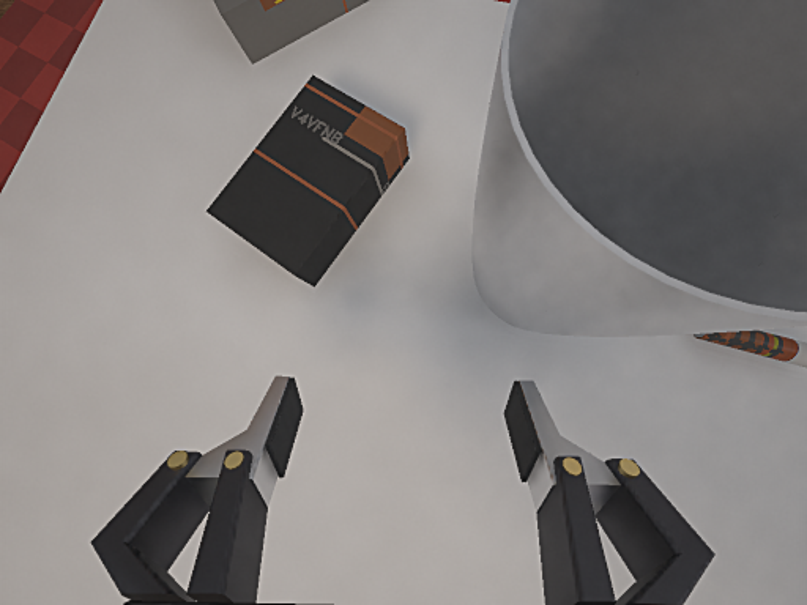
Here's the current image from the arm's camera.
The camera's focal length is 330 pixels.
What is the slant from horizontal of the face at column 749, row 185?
87 degrees.
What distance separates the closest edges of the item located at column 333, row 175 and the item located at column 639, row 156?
5.4 centimetres.
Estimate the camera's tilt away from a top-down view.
11 degrees.
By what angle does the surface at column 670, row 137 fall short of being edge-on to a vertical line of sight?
3 degrees.
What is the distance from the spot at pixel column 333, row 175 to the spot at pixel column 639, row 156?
12.5 centimetres.
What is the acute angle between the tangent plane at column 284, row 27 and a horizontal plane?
90 degrees.
